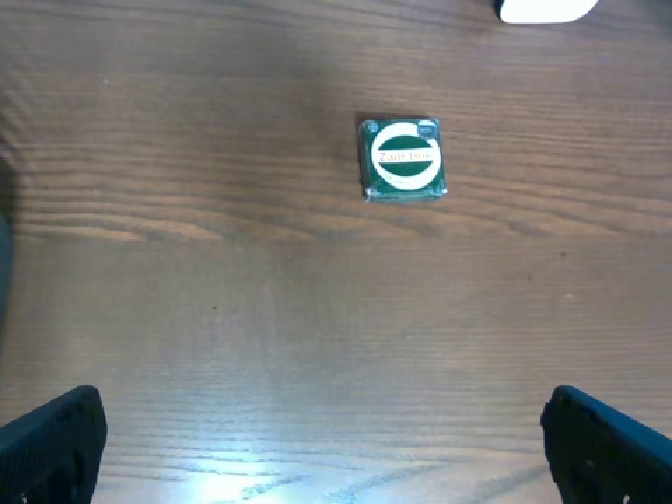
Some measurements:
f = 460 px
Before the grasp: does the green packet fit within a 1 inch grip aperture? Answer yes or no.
No.
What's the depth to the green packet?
The camera is 14.2 inches from the green packet.
